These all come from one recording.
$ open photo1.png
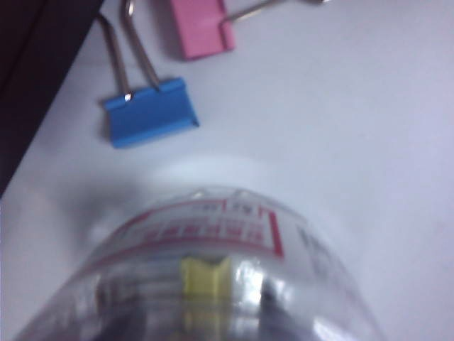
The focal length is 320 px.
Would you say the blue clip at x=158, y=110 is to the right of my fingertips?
no
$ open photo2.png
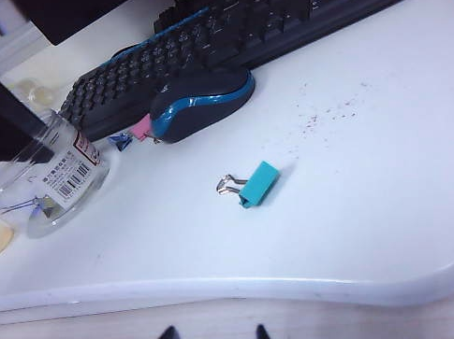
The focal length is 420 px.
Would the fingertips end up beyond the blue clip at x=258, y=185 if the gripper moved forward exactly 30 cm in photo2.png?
yes
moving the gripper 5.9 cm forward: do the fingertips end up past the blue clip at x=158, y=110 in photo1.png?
yes
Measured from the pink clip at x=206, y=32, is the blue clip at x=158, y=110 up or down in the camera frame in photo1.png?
down
